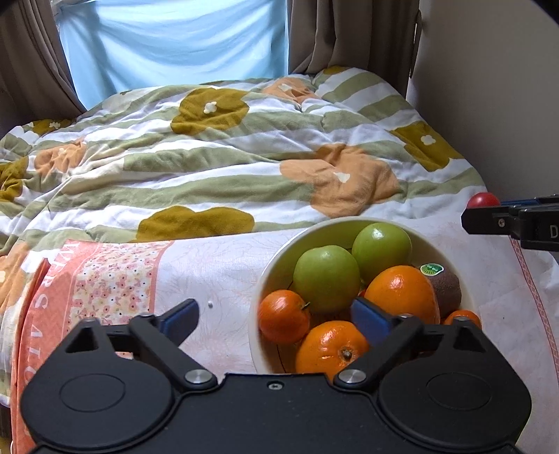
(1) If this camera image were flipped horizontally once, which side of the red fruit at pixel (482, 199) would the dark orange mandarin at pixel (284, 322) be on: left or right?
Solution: right
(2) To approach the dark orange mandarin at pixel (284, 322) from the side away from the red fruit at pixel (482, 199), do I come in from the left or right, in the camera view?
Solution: left
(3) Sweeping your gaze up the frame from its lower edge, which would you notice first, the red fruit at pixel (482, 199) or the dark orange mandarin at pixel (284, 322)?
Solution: the dark orange mandarin
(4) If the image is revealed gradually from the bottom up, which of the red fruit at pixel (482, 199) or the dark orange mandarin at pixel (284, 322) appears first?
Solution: the dark orange mandarin
